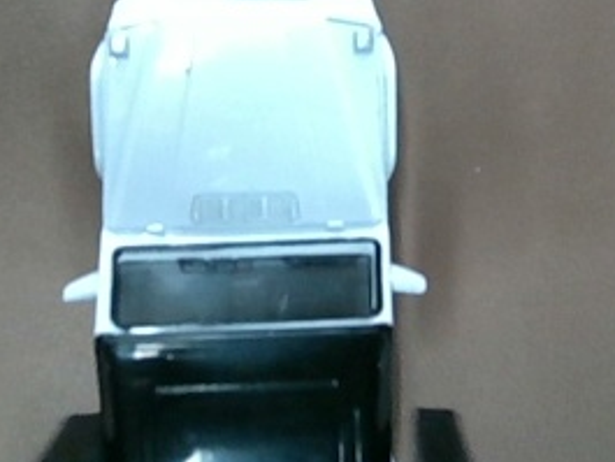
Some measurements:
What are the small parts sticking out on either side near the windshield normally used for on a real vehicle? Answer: They are side mirrors, used by the driver to see behind and beside the vehicle.
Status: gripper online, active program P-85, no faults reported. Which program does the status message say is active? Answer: Program P-85
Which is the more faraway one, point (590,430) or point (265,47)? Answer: point (590,430)
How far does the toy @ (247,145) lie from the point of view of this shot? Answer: Maybe 13.9 cm.
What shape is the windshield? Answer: A wide rectangle
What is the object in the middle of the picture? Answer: It is a toy vehicle seen from above.
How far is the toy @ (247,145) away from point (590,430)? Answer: approx 10.2 cm
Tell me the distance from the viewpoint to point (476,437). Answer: It's about 19.1 cm away.
